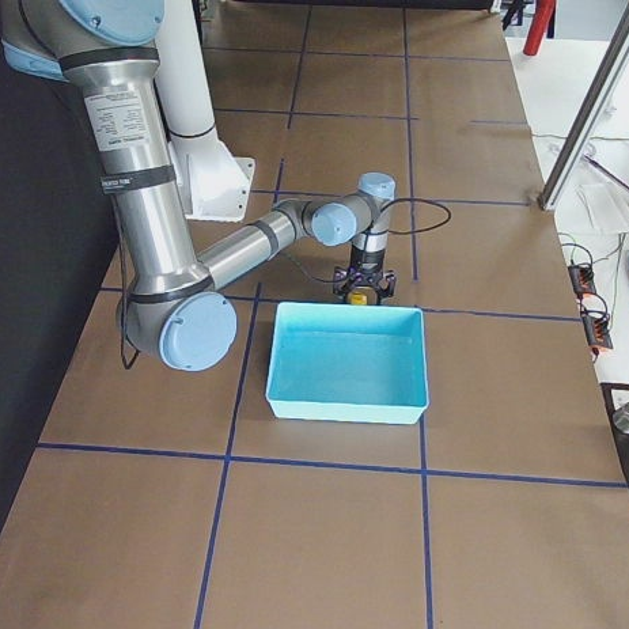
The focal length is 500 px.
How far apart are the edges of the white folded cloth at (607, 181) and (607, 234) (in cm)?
21.9
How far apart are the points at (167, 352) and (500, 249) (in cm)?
98.9
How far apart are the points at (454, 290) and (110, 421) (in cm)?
86.4
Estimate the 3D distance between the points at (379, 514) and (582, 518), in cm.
38.5
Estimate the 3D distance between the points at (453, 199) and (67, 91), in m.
1.105
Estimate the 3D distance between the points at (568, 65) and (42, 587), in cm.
246.3
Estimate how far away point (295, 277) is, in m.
1.295
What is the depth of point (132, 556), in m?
0.918
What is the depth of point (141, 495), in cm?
97.9
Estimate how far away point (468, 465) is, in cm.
101.4
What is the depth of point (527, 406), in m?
1.088
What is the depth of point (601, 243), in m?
1.505
